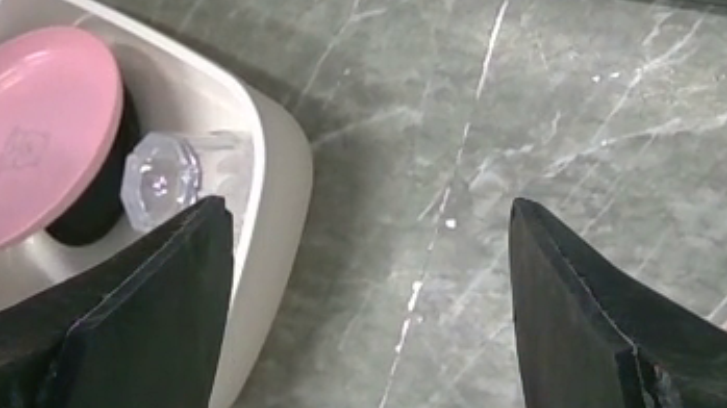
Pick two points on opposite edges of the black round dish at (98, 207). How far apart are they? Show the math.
Actual span ~ 11.4 cm
Edge pixels: (71, 244), (139, 125)
Span in the image = sqrt((139 - 71)**2 + (244 - 125)**2) = 137 px
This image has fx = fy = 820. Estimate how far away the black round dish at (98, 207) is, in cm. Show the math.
Depth = focal length * actual span / span in the image = 820 * 11.4 / 137 = 68.2 cm
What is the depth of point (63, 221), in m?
0.634
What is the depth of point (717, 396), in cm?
6.1
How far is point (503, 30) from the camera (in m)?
0.485
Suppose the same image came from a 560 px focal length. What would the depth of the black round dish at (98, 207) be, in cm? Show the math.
Depth = focal length * actual span / span in the image = 560 * 11.4 / 137 = 46.6 cm
